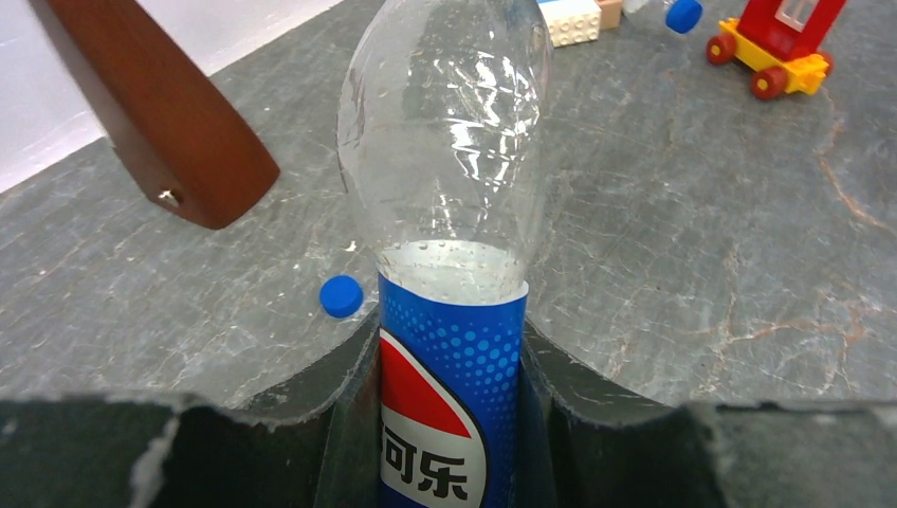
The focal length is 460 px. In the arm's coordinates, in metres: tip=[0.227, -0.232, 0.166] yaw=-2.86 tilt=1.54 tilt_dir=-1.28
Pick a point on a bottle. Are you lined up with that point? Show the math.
Bottle: at (443, 174)
Going straight down, the gripper lands at: (449, 312)
Offset right in the picture ≈ 0.009 m
Offset up in the picture ≈ -0.013 m (as if seen from straight overhead; perspective puts the point's pixel above the landing spot)
Picture right, in the arm's axes = (cos(yaw), sin(yaw)) = (cos(-2.86), sin(-2.86)) = (-0.961, -0.278)
Picture up, in the arm's axes = (-sin(yaw), cos(yaw)) = (0.278, -0.961)
Move = offset right × picture right + offset up × picture up = 0.009 × (-0.961, -0.278) + (-0.013) × (0.278, -0.961) = (-0.012, 0.010) m
Target = tip + move = (0.227, -0.232) + (-0.012, 0.010) = (0.215, -0.222) m
Length of the move = √((-0.012)² + 0.010²) = 0.016 m
Lined up (within 0.02 m)? 0.016 < 0.02, so yes
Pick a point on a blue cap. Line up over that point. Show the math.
Blue cap: at (341, 295)
Going straight down, the gripper lands at: (449, 312)
Offset right in the picture ≈ -0.099 m
Offset up in the picture ≈ 0.103 m
Picture right, in the arm's axes = (cos(yaw), sin(yaw)) = (cos(-2.86), sin(-2.86)) = (-0.961, -0.278)
Picture up, in the arm's axes = (-sin(yaw), cos(yaw)) = (0.278, -0.961)
Move = offset right × picture right + offset up × picture up = -0.099 × (-0.961, -0.278) + 0.103 × (0.278, -0.961) = (0.124, -0.071) m
Target = tip + move = (0.227, -0.232) + (0.124, -0.071) = (0.351, -0.303) m
Length of the move = √(0.124² + (-0.071)²) = 0.143 m
Lined up before moving (within 0.02 m)? 0.143 ≥ 0.02, so no
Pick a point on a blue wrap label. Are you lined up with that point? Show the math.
Blue wrap label: at (450, 344)
Going straight down, the gripper lands at: (449, 312)
Offset right in the picture ≈ 0.008 m
Offset up in the picture ≈ -0.039 m
Picture right, in the arm's axes = (cos(yaw), sin(yaw)) = (cos(-2.86), sin(-2.86)) = (-0.961, -0.278)
Picture up, in the arm's axes = (-sin(yaw), cos(yaw)) = (0.278, -0.961)
Move = offset right × picture right + offset up × picture up = 0.008 × (-0.961, -0.278) + (-0.039) × (0.278, -0.961) = (-0.019, 0.035) m
Target = tip + move = (0.227, -0.232) + (-0.019, 0.035) = (0.208, -0.197) m
Length of the move = √((-0.019)² + 0.035²) = 0.040 m
Lined up (within 0.02 m)? 0.040 ≥ 0.02, so no
